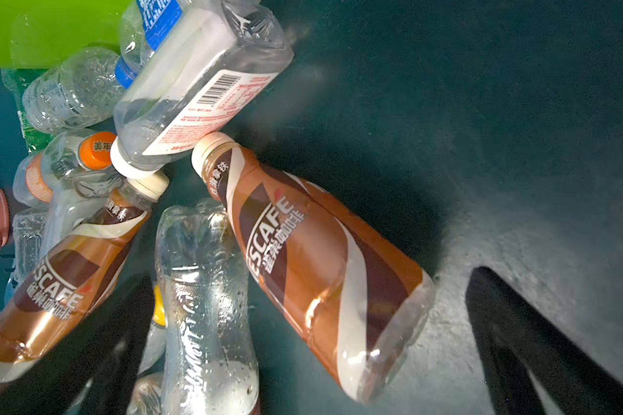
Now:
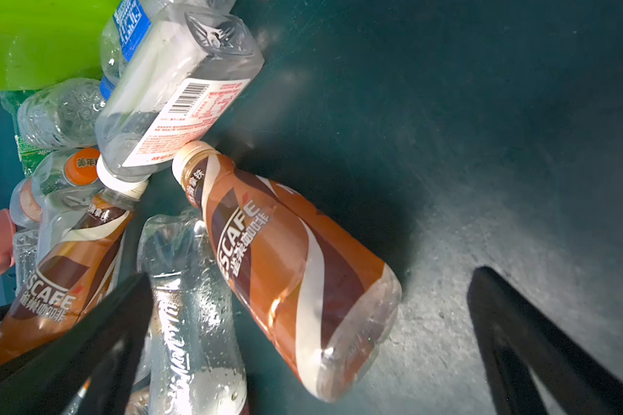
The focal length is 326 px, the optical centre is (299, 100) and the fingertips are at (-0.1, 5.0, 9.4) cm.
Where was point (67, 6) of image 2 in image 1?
out of view
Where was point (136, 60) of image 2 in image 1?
[164, 46]
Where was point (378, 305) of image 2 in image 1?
[419, 310]
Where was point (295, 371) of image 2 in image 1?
[334, 372]
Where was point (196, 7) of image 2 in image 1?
out of view
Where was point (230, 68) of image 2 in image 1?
[261, 61]
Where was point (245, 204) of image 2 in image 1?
[278, 200]
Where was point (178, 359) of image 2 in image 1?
[195, 352]
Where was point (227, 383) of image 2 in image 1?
[243, 377]
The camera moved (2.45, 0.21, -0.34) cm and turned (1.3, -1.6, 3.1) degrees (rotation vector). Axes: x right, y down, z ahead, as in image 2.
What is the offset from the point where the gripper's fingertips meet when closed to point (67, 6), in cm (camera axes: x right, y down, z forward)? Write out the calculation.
In image 1: out of view, so can't triangulate
Depth ≈ 22.1 cm
Right of the camera ≈ -15.8 cm
Down from the camera ≈ -6.0 cm
Offset = (right, down, depth) - fingertips = (-15.8, -6.0, 22.1) - (-0.1, 5.0, 9.4) = (-15.7, -11.0, 12.7) cm
Is that point where the fingertips would close? no
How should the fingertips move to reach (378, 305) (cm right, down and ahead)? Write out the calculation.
In image 1: (419, 310)
Lens distortion: small
Without the rotation = (419, 310) rotated by (-1.3, 1.6, -3.1) degrees = (443, 316)
Shift in x = 443 - 378 = 65 px
Pixels from centre = 443 - 299 = 144 px
Depth = (focal length × move right - pixels from centre × move ahead) / shift = (326 × 2.45 - 144 × (-0.34)) / 65 = (798.7 - (-48.96)) / 65 = 847.66 / 65 = 13.0 cm
Right of the camera ≈ 3.2 cm
Down from the camera ≈ 7.7 cm
Offset = (right, down, depth) - fingertips = (3.2, 7.7, 13.0) - (-0.1, 5.0, 9.4) = (3.3, 2.7, 3.6) cm
Is that point where the fingertips would close? no
